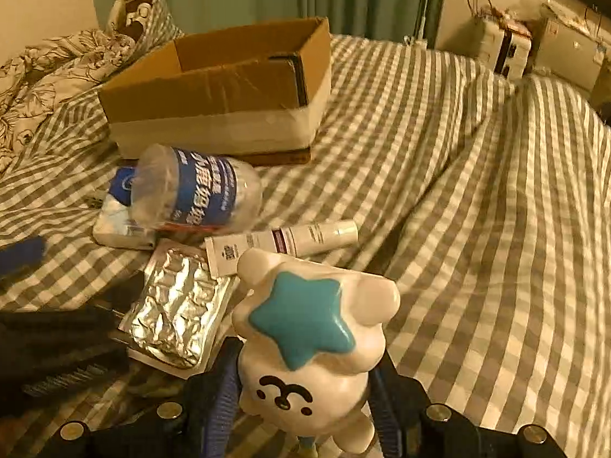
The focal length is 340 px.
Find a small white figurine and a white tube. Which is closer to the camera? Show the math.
Small white figurine: pixel (308, 321), depth ≈ 8.8 cm
White tube: pixel (305, 240), depth ≈ 25.2 cm
Depths: 8.8 < 25.2
Answer: small white figurine
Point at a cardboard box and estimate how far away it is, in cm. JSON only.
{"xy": [250, 89], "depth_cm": 25.6}
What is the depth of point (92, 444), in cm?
6.1
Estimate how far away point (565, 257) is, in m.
0.190
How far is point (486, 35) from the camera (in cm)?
122.3
